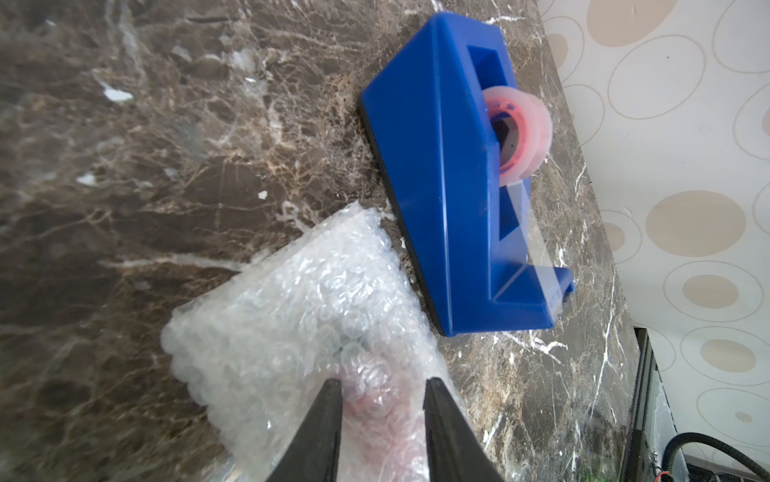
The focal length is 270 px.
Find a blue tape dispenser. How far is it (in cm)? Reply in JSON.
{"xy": [458, 188], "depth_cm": 13.5}
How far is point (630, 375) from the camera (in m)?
0.418
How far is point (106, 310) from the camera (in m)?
0.087
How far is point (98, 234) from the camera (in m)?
0.088
